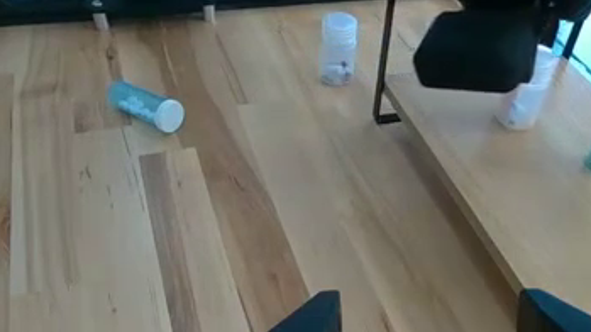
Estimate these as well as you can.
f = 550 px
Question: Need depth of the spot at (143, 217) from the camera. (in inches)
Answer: 16.4 inches from the camera.

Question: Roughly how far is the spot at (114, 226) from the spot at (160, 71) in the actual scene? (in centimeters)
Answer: ~19.6 centimeters

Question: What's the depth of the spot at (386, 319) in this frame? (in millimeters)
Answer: Around 351 millimeters.

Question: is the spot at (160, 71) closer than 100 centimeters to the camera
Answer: Yes.

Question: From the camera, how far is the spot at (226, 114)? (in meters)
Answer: The depth is 0.510 meters.

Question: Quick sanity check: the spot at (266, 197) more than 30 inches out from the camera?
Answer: No.

